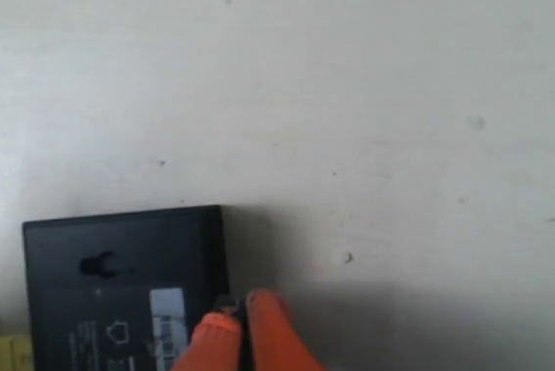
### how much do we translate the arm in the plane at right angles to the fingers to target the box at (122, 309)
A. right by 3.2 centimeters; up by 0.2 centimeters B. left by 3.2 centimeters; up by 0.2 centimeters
B

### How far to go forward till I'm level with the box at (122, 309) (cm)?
0.6 centimeters.

